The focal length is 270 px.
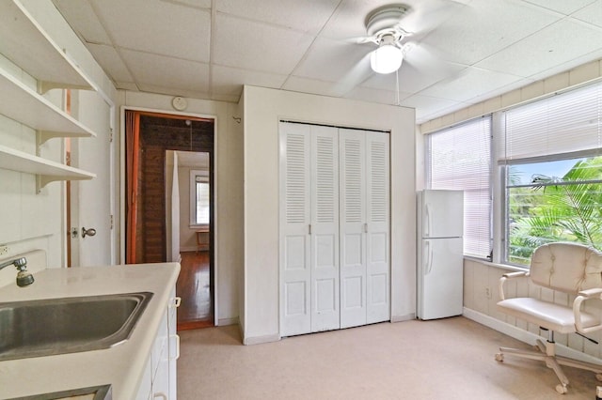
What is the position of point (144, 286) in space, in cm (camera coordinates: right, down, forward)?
(-70, 39, 122)

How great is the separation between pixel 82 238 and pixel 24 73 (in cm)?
114

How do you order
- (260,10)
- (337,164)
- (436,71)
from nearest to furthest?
(260,10), (436,71), (337,164)

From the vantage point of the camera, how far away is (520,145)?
284cm

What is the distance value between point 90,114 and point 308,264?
2.30 m

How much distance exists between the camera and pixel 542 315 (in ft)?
6.86

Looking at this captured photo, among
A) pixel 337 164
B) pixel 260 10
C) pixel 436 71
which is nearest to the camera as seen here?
pixel 260 10

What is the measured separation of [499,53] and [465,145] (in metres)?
1.48

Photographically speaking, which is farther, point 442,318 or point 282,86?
point 442,318

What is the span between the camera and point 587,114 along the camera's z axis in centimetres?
235

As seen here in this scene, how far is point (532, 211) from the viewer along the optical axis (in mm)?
2740

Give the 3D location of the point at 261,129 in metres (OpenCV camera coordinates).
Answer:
(-0.39, -0.70, 2.68)

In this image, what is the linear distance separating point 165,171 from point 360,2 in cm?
279

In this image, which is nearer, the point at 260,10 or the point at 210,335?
the point at 260,10

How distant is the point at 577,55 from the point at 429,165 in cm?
196

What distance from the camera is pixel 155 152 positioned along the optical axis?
3.22 metres

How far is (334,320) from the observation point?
2.90m

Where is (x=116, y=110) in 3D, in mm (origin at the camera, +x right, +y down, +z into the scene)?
(-1852, -900, 2723)

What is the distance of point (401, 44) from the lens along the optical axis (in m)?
1.99

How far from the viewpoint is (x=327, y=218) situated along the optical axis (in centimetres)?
291

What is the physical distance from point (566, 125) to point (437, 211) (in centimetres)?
136

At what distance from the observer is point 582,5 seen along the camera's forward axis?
159 cm

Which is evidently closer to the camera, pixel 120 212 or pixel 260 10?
pixel 260 10
